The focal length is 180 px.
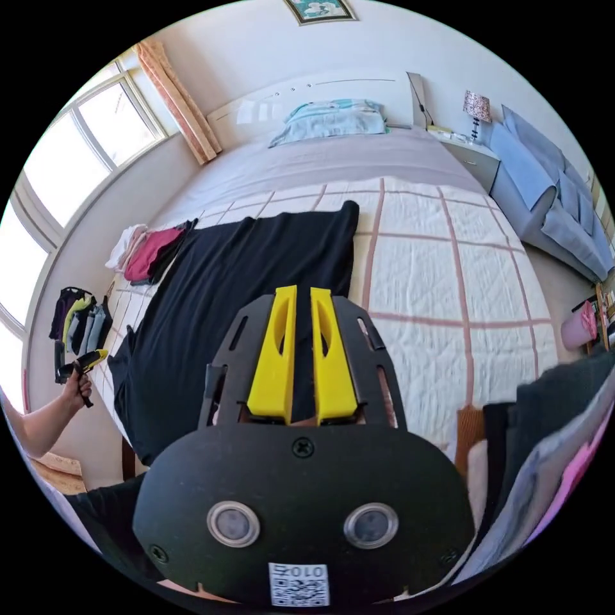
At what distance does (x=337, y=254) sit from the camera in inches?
13.58

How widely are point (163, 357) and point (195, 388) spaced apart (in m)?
0.165

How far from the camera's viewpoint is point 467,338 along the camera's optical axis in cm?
23.0

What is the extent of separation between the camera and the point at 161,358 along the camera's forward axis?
38.7cm

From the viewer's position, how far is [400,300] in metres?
0.287

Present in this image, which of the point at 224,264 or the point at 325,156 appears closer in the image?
the point at 224,264

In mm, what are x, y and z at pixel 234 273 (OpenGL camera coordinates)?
(-182, 101, -416)

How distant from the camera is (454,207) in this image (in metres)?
0.327

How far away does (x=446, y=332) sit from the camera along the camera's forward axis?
0.246 metres

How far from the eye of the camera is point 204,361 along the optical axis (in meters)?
0.348

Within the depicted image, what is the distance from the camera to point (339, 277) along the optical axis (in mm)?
324

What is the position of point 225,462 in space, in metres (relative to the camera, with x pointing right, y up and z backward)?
(-0.024, -0.044, -0.039)

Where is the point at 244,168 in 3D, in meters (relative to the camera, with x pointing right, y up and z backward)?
(-0.350, 0.798, -0.758)

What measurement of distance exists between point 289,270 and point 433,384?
1.101 ft

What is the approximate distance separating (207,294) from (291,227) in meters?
0.273

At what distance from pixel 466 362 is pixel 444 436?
0.399ft

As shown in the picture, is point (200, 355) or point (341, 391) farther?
point (200, 355)

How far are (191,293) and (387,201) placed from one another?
22.79 inches

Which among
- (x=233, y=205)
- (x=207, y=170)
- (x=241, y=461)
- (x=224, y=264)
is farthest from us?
(x=207, y=170)

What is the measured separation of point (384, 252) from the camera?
33.0 centimetres

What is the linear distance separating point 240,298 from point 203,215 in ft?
1.765

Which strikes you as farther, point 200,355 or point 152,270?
point 152,270

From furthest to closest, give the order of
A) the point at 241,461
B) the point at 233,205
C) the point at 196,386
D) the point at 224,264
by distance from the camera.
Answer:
the point at 233,205 > the point at 224,264 > the point at 196,386 > the point at 241,461
